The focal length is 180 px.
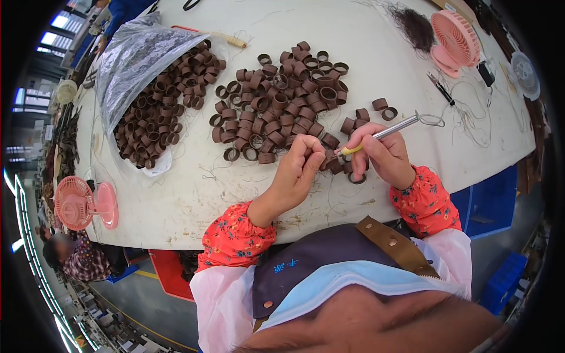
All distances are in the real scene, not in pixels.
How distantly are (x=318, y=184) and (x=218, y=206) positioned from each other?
22.0cm

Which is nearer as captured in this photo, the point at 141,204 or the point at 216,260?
the point at 216,260

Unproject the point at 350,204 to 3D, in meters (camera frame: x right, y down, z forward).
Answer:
(0.141, 0.050, 0.331)

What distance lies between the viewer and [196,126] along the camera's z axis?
38.6 cm

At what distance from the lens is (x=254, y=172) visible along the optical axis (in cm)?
36.4

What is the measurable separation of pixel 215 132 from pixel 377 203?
0.360m

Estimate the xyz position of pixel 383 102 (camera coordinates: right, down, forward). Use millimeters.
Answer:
(205, -149, 289)

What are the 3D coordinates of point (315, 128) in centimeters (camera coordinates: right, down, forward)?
(6.8, -9.0, 31.4)

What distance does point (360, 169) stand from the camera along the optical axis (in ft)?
0.747

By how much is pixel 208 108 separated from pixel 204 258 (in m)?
0.327

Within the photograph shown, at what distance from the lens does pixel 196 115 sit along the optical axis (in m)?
0.384

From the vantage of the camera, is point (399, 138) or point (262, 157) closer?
point (399, 138)

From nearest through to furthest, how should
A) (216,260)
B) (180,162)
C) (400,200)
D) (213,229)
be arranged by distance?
(400,200) → (216,260) → (213,229) → (180,162)

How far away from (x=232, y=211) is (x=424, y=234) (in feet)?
1.258

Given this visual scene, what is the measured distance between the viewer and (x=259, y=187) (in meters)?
0.364

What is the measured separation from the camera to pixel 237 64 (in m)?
0.359

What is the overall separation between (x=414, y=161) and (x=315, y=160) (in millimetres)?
242

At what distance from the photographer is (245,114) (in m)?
0.341

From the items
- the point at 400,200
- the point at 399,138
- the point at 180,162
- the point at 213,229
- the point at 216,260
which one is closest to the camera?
the point at 399,138

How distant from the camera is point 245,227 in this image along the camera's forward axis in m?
0.282

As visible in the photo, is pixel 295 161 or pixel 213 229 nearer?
pixel 295 161

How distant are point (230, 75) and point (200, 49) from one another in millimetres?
123

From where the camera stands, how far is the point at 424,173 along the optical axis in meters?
0.231
